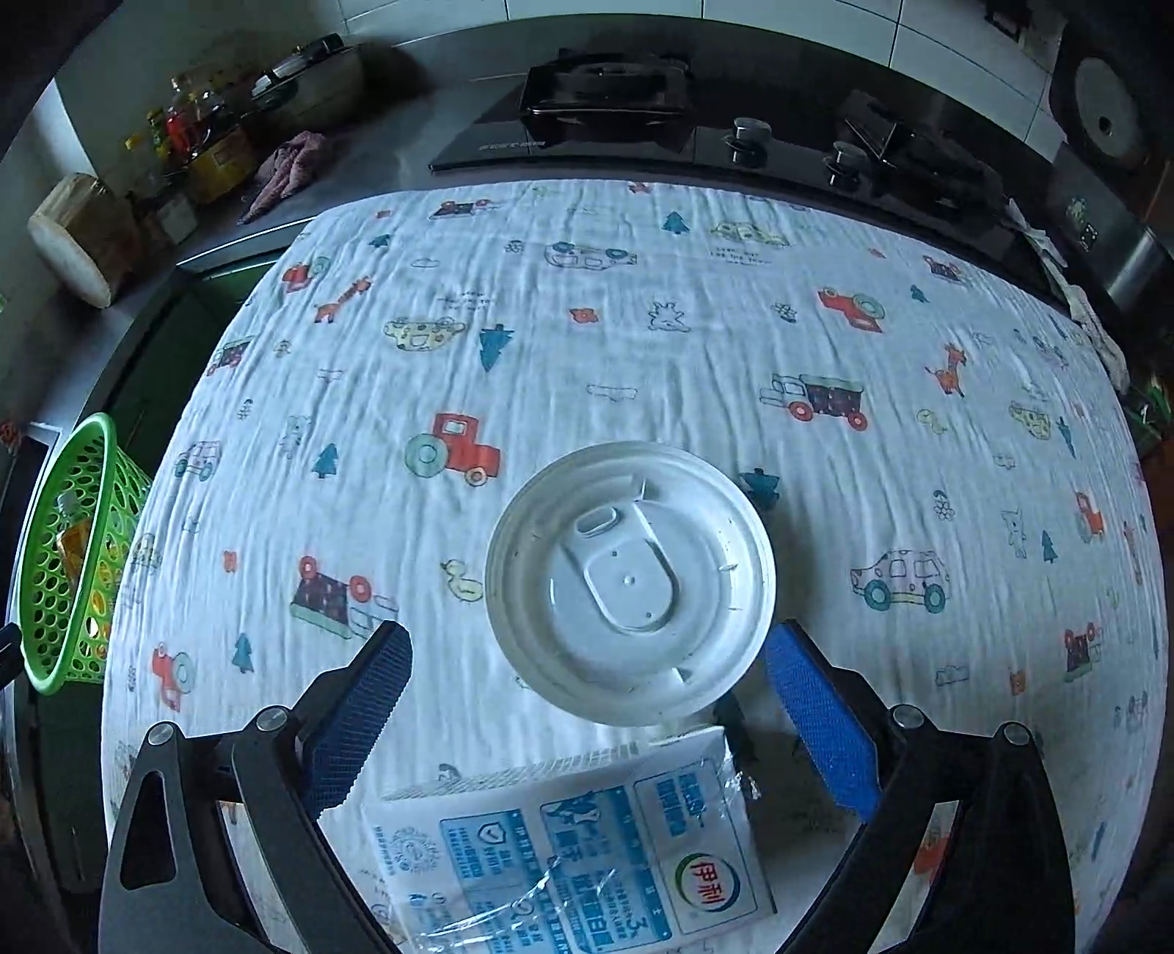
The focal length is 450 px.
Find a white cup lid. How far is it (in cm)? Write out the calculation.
Position in the image: (629, 568)
Edge pixels: (486, 583), (775, 583)
Span in the image = 775 − 486 = 289 px
Real span ≈ 9.8 cm
Distance = focal length × real span ÷ span in the image = 450 × 9.8 ÷ 289 = 15.3 cm
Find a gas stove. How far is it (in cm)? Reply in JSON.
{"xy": [633, 114], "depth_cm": 37.9}
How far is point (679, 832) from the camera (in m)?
0.091
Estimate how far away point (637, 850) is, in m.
0.090
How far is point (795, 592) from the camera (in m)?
0.154
